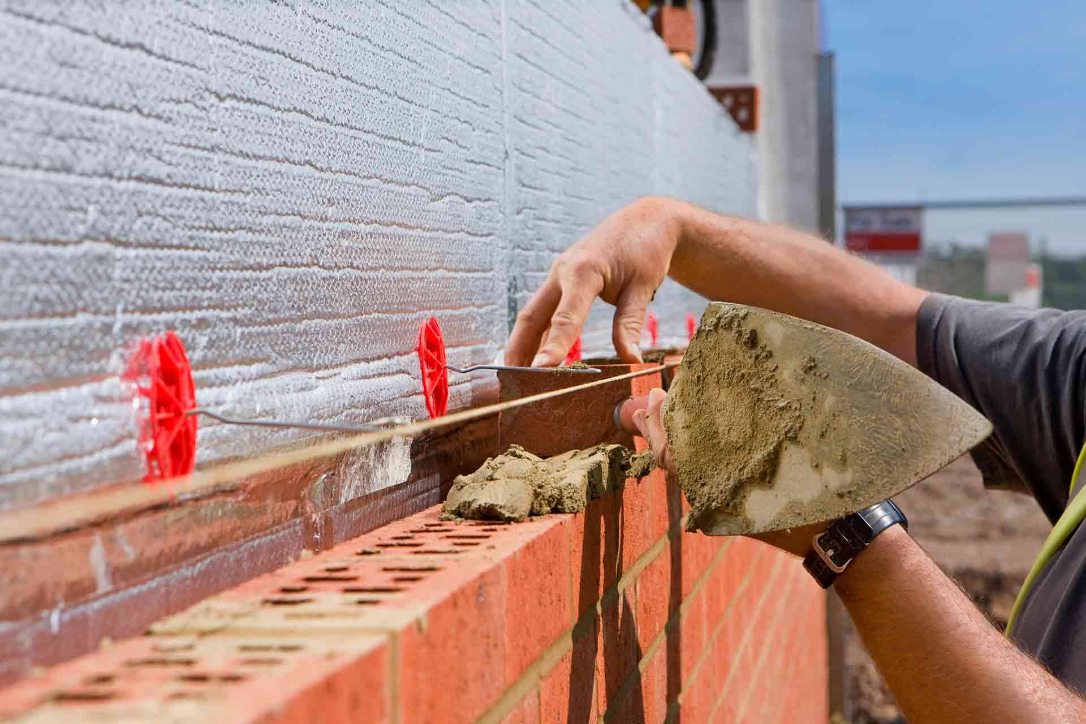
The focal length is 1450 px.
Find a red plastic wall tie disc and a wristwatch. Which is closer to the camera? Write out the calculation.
Red plastic wall tie disc: pixel (165, 406), depth ≈ 59.6 cm
Wristwatch: pixel (849, 539), depth ≈ 80.0 cm
Comparison: 59.6 < 80.0
Closer: red plastic wall tie disc
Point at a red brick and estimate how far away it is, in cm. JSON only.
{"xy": [535, 599], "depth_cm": 69.9}
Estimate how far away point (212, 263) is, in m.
0.618
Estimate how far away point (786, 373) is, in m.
0.736
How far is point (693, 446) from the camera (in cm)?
77.6
